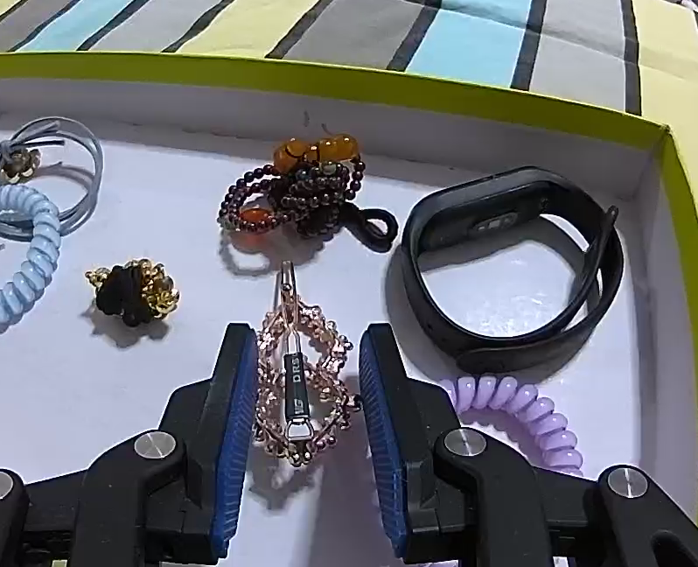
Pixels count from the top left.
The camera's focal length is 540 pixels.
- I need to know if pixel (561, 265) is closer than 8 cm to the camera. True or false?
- False
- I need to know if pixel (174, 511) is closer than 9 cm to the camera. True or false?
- True
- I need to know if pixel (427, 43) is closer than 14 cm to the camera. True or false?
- False
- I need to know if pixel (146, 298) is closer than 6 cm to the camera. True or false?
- False
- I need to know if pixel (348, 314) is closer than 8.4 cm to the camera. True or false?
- False
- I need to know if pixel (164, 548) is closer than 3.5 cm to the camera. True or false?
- False
